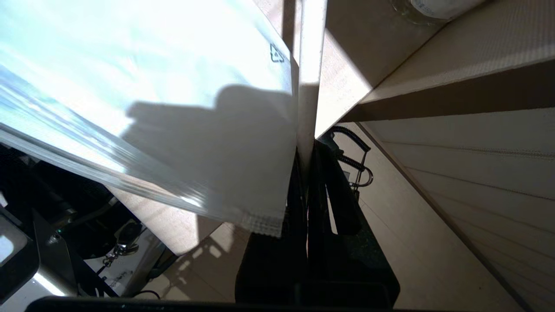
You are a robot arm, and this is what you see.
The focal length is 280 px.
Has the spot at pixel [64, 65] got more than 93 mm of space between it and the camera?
yes
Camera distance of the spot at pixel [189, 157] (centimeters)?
19.3
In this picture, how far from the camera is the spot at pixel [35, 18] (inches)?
6.8
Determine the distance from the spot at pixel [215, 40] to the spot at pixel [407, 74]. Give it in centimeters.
13.0
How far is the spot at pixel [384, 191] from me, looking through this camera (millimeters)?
1080
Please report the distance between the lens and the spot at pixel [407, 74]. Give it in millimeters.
187
